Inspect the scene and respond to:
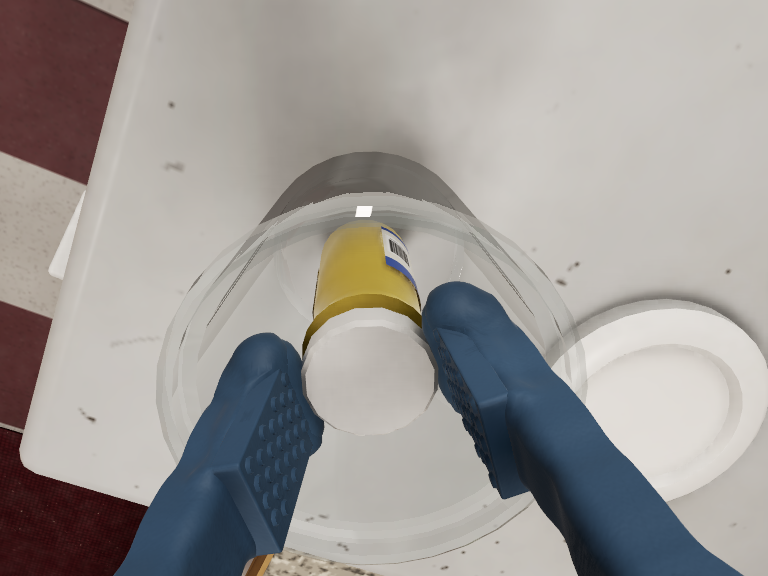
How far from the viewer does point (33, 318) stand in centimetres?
121.1

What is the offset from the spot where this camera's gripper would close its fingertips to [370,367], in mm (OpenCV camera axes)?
(0, -1, -10)

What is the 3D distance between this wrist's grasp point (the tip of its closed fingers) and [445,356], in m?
0.028

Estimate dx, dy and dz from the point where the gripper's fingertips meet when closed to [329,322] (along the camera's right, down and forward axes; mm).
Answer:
(-9, -10, -9)

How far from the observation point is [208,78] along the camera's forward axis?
6.87 inches

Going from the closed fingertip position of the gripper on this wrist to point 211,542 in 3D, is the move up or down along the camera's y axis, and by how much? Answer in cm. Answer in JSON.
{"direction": "down", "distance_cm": 2.3}

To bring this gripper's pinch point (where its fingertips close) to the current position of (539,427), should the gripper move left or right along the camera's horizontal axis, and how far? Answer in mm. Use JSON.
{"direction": "right", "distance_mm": 26}

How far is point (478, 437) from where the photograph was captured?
10.4 cm

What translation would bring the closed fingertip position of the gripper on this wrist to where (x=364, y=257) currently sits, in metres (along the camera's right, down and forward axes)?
(-0.002, -0.026, 0.020)

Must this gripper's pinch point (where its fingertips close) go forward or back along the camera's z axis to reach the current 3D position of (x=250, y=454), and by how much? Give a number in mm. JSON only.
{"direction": "back", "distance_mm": 32}

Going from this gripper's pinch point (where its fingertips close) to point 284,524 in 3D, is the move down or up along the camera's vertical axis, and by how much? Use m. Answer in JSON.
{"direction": "down", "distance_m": 0.026}

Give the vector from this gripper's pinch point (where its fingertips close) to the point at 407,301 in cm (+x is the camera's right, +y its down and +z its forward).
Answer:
(0.9, -1.4, 1.1)

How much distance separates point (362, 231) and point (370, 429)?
6.4cm

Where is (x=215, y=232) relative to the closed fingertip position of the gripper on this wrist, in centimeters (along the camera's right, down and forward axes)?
(-5.3, -3.6, 6.0)

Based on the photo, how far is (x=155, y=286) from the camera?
20.2 cm

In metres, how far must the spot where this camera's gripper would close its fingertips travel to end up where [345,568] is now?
0.240

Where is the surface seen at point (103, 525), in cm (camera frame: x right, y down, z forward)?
(-68.7, 58.2, 144.1)

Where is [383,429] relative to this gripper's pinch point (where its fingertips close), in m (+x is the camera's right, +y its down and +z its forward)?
(0.003, 0.014, -0.003)

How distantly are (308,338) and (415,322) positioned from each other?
25 millimetres

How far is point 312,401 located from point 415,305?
0.038 meters
